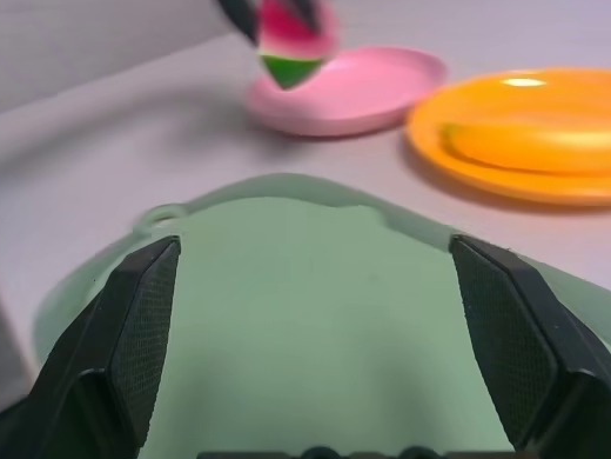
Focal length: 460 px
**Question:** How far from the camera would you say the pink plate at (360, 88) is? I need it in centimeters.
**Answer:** 43.8 cm.

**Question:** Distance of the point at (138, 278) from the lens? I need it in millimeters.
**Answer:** 98 mm.

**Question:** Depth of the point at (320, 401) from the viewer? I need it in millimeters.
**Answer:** 188 mm.

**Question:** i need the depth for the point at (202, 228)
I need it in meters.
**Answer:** 0.297 m.

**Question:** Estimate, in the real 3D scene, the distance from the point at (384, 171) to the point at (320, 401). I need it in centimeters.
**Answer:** 18.4 cm.

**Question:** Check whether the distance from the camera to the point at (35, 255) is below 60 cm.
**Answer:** Yes.

